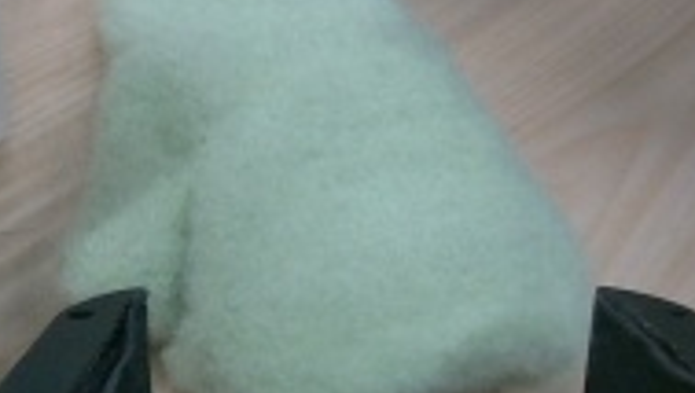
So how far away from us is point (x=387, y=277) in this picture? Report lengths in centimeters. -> Estimated at 11.6 centimeters.
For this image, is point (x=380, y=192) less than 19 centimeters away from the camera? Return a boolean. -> true
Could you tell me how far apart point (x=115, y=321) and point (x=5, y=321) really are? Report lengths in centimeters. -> ~5.3 centimeters
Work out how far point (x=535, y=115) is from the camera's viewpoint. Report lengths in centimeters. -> 18.5 centimeters, roughly.
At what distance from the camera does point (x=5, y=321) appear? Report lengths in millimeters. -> Its depth is about 127 millimeters.
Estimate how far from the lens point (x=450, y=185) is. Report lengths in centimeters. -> Approximately 13.0 centimeters.
